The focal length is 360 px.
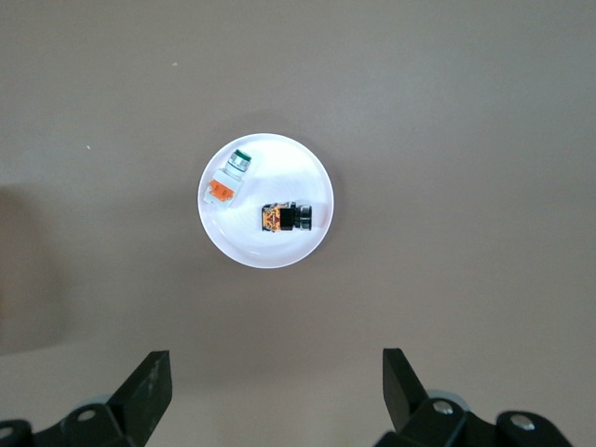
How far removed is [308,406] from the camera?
0.578 m

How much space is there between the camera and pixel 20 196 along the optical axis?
517 millimetres

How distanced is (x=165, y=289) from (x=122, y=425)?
0.458m

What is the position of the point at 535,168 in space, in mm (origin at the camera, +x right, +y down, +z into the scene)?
(321, -77, 485)

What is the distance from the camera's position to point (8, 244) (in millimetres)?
534

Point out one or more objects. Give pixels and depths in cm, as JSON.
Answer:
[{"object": "plate", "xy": [271, 161], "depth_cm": 49.4}, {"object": "switch", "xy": [286, 219], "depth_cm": 48.4}]

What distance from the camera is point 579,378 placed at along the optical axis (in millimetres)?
552

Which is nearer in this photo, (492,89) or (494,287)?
(492,89)

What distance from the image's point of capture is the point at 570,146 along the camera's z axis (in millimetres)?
478

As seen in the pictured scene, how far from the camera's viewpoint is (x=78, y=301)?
0.551 metres

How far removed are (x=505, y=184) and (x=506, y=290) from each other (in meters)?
0.155

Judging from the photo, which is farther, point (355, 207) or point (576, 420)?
point (576, 420)

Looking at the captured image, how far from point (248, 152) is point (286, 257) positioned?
156mm

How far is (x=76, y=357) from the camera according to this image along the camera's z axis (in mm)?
572

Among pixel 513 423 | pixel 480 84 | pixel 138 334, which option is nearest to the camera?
pixel 513 423

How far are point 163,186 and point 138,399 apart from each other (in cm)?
42.8

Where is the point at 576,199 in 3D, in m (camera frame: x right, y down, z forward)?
(0.382, -0.035, 0.493)

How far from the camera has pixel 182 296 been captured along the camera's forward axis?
1.784 ft
